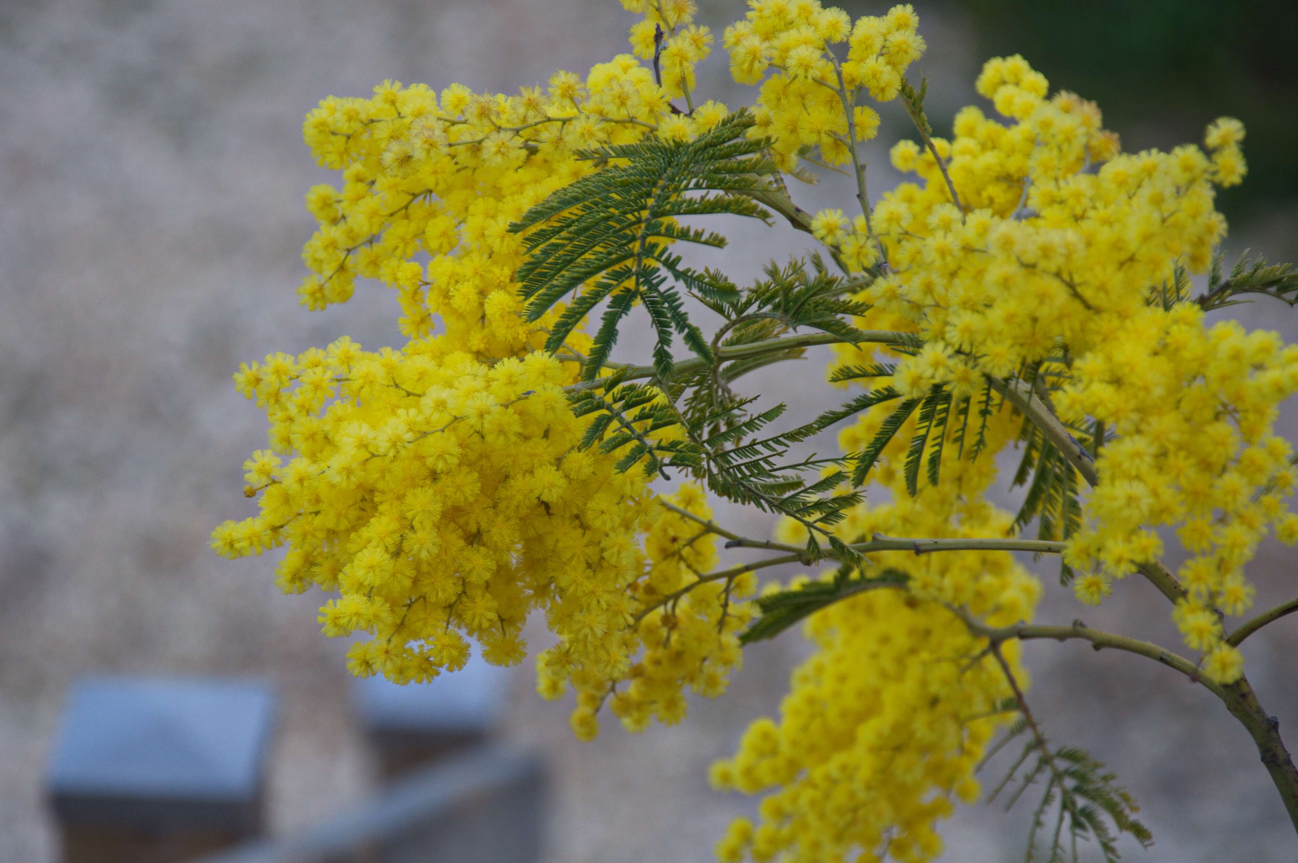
Operator: Tell me the distance from the camera to the green stem at (754,350). (in centimeters) Round it. Answer in JSON.
Robot: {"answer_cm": 44}
Operator: Ignore everything else; how wide is the green foliage at (640,235), in centimeters? Round it. Answer in JSON.
Robot: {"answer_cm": 7}
Operator: How long would the dense yellow flower cluster at (473,417) be if I held it up to a ruler, in centimeters? Round it. Answer in JSON.
Robot: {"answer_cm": 20}
